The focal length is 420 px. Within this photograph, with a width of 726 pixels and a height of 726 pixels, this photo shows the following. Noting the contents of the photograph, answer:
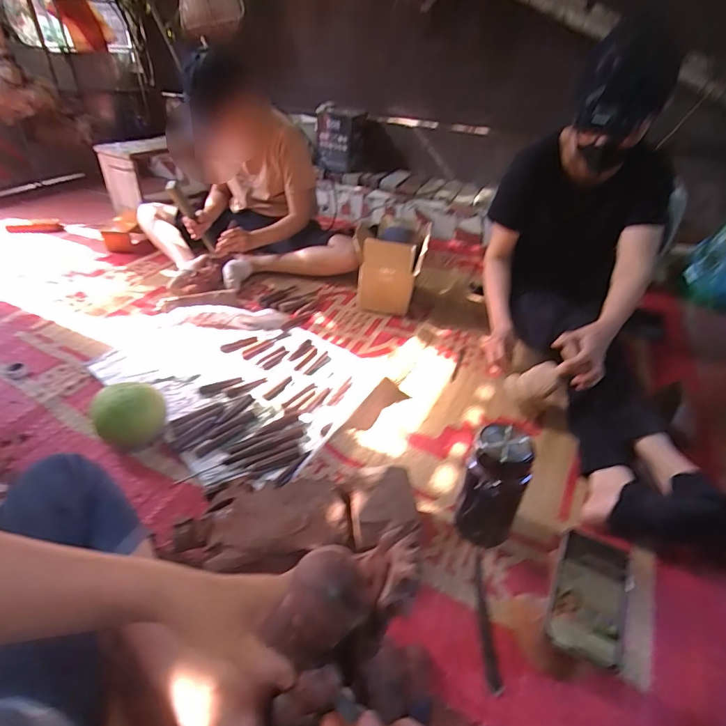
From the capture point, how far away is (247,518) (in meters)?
0.648

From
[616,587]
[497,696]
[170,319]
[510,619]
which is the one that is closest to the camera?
[616,587]

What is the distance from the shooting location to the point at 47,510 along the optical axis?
1.623 feet

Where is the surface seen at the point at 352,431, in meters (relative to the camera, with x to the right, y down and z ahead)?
(-0.023, 0.146, 0.896)

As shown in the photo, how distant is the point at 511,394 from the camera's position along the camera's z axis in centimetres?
92.8

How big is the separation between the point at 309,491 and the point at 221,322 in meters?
0.681

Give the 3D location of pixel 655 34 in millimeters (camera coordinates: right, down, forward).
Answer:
(501, -563, 721)

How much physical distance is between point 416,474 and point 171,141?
6.736 ft

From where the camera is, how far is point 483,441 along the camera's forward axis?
0.644m

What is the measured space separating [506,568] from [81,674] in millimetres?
585

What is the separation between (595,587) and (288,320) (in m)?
0.987

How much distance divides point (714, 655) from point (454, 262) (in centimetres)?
133.5

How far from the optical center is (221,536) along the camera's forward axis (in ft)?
2.046

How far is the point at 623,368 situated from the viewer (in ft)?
3.753

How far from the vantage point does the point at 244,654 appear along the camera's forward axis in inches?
12.01

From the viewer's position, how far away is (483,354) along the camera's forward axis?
3.811 ft

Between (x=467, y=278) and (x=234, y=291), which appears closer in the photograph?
(x=234, y=291)

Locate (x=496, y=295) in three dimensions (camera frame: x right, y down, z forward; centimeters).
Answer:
(39.5, -19.9, 124.5)

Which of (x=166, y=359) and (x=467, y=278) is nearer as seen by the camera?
(x=166, y=359)

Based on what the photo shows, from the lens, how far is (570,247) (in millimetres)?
1120

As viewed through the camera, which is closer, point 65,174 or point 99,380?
point 99,380

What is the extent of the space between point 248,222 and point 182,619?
1518mm

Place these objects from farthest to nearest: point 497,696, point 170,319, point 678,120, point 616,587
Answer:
point 678,120
point 170,319
point 497,696
point 616,587
